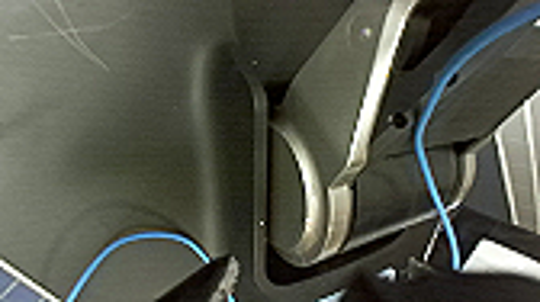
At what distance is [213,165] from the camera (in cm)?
23.3

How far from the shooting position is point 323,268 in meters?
0.29

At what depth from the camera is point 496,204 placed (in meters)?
1.40

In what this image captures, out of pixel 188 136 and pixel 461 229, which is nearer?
pixel 188 136

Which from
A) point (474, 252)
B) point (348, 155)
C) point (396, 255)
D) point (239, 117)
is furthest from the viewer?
point (474, 252)

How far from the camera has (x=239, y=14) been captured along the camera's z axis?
0.26m

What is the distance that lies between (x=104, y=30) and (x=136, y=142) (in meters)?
0.08

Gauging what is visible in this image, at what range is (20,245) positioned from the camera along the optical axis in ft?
0.59

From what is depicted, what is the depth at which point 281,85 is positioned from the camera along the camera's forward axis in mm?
291

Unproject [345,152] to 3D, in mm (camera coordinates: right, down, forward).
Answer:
(48, -4, 173)

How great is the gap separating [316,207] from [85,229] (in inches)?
6.29

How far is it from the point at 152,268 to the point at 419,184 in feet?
0.70

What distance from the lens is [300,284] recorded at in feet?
0.88

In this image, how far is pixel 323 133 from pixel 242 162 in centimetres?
6.7

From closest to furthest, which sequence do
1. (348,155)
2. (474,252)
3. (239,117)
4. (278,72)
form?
(348,155)
(239,117)
(278,72)
(474,252)

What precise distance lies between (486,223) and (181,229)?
0.88 m

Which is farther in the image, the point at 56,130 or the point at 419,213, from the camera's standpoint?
the point at 419,213

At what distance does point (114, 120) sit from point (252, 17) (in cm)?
15.8

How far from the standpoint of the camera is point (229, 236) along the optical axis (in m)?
0.24

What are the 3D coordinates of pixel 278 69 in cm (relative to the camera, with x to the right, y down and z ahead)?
(1.2, -9.0, 28.7)

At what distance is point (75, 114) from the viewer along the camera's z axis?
18.8cm

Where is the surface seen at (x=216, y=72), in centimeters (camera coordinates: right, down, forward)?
(-3.8, -6.7, 22.0)
